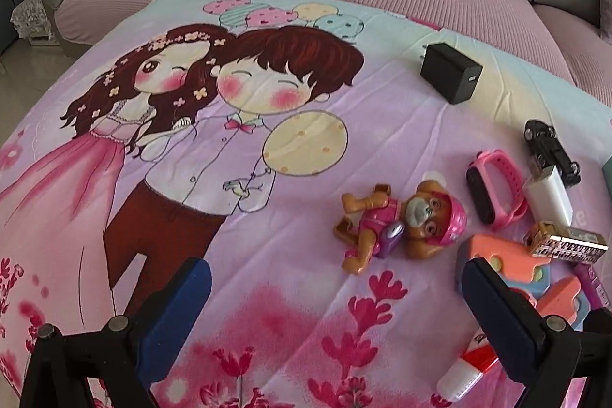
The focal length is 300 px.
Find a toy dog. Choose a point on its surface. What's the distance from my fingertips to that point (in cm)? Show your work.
Where the fingertips would meet: at (333, 253), depth ≈ 13.1 cm
Toy dog: at (431, 221), depth ≈ 16.5 cm
Ahead = object depth − fingertip depth = 16.5 − 13.1 = 3.4 cm
Right of the fingertips ≈ 5.6 cm
Down from the fingertips ≈ -0.8 cm
Total distance = √(ahead² + right² + down²) = √(3.4² + 5.6² + (-0.8)²) = 6.6 cm
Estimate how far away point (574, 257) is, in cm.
15.7
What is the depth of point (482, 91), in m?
0.273
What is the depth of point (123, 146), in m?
0.208
